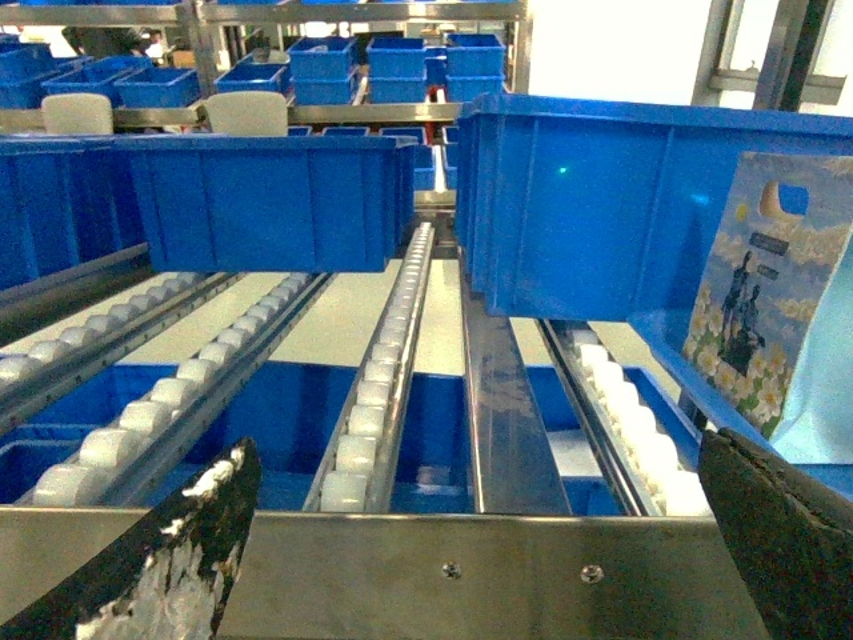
Question: To lose sight of the flower gift bag at x=771, y=320 as quickly as possible by panning, which way should the camera go, right or left?
Answer: left

Question: Would a person facing the camera need to reach to their left to get the flower gift bag at x=771, y=320?
Answer: yes

